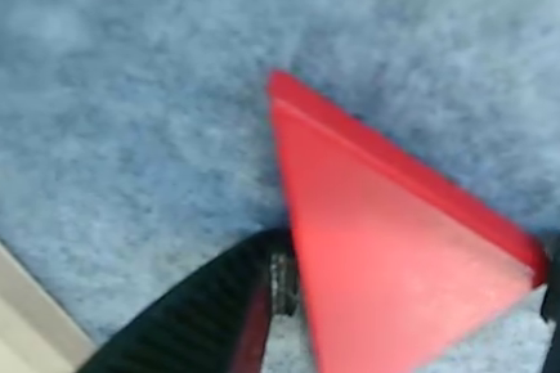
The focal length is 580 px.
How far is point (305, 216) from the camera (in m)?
0.10
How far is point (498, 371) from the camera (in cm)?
14.6
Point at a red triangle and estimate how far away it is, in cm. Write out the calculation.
Location: (407, 264)
Endpoints: (294, 246), (491, 210)
Size in the image = √((491 - 294)² + (246 - 210)²) = 200 px
Real size ≈ 3.6 cm
Depth = focal length · real size / size in the image = 580 · 3.6 / 200 = 10.4 cm
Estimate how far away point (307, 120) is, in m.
0.09
